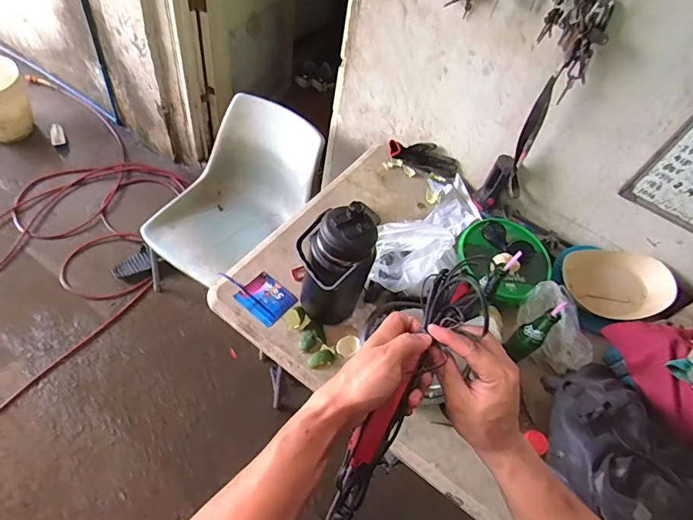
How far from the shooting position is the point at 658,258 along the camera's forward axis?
3.759 feet

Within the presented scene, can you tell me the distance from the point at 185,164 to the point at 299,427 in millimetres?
2051

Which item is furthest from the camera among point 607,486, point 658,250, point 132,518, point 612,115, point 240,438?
point 240,438

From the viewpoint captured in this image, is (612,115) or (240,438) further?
(240,438)

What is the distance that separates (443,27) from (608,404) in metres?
0.898

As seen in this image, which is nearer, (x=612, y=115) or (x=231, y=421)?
(x=612, y=115)

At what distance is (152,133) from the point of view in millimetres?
2123

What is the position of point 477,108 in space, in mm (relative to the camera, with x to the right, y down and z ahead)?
(348, -405, 1166)

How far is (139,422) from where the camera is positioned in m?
1.470

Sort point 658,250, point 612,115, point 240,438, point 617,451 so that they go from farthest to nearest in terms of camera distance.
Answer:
point 240,438 → point 658,250 → point 612,115 → point 617,451

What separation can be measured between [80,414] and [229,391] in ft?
1.642

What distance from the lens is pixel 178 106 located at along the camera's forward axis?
192.1 centimetres

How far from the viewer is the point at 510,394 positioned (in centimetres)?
43.0

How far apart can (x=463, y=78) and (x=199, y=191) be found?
1004 millimetres

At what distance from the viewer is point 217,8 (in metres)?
1.717

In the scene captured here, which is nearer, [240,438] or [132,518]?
[132,518]

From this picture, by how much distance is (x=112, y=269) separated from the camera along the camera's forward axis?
1.794 m

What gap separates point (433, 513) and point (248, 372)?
79.1cm

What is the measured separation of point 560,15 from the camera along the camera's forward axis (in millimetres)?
899

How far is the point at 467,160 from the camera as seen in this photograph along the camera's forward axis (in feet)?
4.143

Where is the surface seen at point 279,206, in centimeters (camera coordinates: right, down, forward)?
(-24.5, -19.1, 155.6)

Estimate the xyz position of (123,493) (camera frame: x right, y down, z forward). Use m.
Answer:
(-0.708, 0.738, 1.360)

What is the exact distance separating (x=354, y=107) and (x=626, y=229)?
33.22 inches
